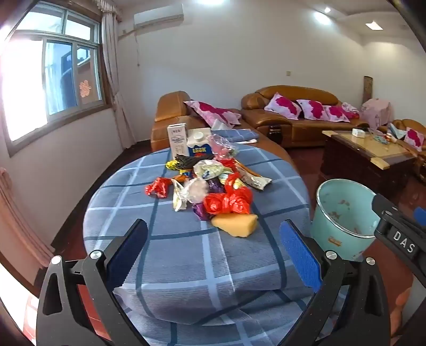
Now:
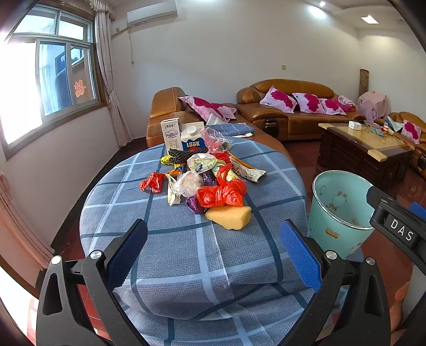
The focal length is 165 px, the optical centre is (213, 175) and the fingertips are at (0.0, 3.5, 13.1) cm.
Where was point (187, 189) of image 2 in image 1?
[194, 195]
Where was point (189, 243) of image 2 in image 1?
[195, 249]
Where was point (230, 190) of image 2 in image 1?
[237, 198]
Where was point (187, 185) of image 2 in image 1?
[194, 191]
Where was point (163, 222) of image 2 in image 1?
[168, 228]
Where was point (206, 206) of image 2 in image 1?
[213, 213]
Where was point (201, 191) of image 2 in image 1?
[208, 198]
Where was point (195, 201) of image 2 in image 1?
[202, 207]
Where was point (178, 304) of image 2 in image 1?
[182, 309]
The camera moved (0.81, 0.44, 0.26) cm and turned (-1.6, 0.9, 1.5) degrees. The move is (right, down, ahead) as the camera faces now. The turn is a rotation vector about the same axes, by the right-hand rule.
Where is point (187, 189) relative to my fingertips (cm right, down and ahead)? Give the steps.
Match in image 1: (194, 195)
Lens distortion: small
Without the rotation = (194, 195) rotated by (1.6, -0.9, -1.5) degrees = (192, 191)
Parallax in x = 192 - 187 = 5 px, too small to triangulate
Depth by eye ≈ 28.2 cm
Right of the camera = (x - centre x) * depth / focal length = (187 - 213) * 28.2 / 165 = -4.4 cm
Down from the camera = (y - centre y) * depth / focal length = (189 - 175) * 28.2 / 165 = 2.4 cm
From the fingertips = (right, down, depth) - fingertips = (-4.4, 2.4, 28.2) - (0.0, 3.5, 13.1) = (-4.4, -1.1, 15.1) cm
Is that point where the fingertips would close? no
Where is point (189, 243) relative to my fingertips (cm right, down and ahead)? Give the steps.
Match in image 1: (195, 249)
Lens distortion: small
Without the rotation = (195, 249) rotated by (1.6, -0.9, -1.5) degrees = (194, 244)
Parallax in x = 194 - 189 = 5 px, too small to triangulate
Depth by eye ≈ 24.2 cm
Right of the camera ≈ -3.7 cm
Down from the camera ≈ 10.7 cm
From the fingertips = (right, down, depth) - fingertips = (-3.7, 10.7, 24.2) - (0.0, 3.5, 13.1) = (-3.7, 7.2, 11.1) cm
Is that point where the fingertips would close? no
